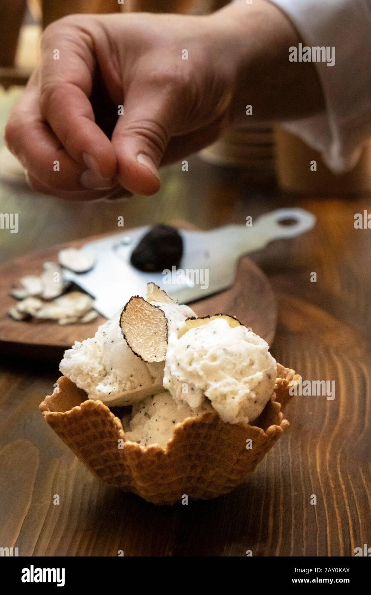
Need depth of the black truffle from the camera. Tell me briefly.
67.0 centimeters.
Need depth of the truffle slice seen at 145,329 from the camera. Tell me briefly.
45.3 centimeters.
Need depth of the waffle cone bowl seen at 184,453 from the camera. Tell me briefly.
43.7 centimeters.
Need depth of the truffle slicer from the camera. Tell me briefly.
68.6 centimeters.
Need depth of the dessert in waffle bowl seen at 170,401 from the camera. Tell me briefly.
45.8 centimeters.
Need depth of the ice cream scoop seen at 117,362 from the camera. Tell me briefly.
46.1 centimeters.
